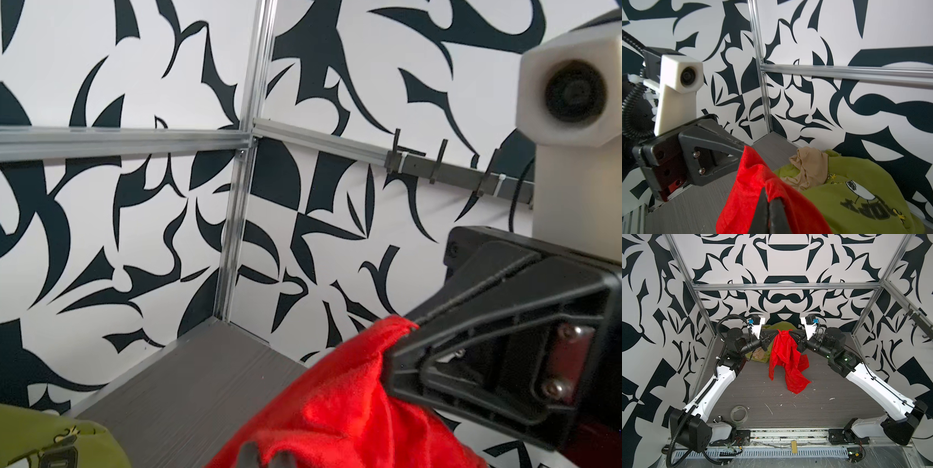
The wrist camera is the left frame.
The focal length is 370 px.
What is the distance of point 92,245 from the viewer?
1.785 ft

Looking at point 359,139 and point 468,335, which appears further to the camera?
point 359,139

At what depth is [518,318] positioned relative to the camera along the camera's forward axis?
0.147m

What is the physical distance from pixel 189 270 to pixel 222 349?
0.182 meters

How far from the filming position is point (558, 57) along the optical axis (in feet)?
0.496

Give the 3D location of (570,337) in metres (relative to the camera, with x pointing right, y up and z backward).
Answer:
(0.094, -0.036, -0.149)

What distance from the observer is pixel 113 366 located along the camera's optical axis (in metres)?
0.646

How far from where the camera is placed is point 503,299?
0.148 m

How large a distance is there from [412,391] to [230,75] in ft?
2.385

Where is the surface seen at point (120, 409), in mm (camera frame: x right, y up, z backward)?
(-326, -281, -575)

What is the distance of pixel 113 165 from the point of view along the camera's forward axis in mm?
542

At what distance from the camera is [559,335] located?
150 mm

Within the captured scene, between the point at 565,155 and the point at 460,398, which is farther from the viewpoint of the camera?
the point at 565,155

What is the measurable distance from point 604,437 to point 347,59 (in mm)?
705

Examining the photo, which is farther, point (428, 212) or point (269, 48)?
point (269, 48)

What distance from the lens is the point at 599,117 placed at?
0.482 feet

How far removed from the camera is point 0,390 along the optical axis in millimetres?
454

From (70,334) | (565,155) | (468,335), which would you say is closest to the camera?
(468,335)

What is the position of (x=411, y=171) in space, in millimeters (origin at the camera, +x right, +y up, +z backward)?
(176, 103, -705)

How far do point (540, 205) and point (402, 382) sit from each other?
0.350 ft

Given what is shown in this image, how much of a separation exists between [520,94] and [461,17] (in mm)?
592

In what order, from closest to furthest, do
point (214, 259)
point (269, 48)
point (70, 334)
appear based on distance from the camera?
point (70, 334) < point (269, 48) < point (214, 259)

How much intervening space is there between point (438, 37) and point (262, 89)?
0.344 meters
